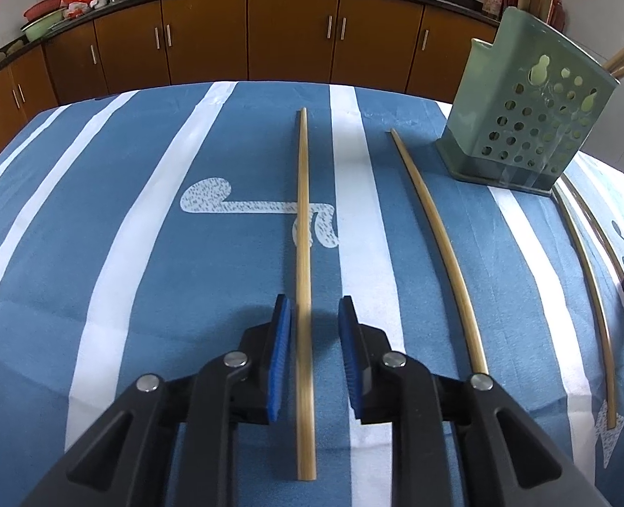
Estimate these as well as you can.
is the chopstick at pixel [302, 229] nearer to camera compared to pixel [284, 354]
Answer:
no
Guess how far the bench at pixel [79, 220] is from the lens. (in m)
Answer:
0.151 meters
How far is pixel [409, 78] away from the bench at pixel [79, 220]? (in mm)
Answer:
1431 millimeters
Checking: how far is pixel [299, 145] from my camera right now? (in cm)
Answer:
20.7 centimeters
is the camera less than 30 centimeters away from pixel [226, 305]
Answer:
yes
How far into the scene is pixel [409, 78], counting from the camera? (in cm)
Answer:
114.6 centimeters
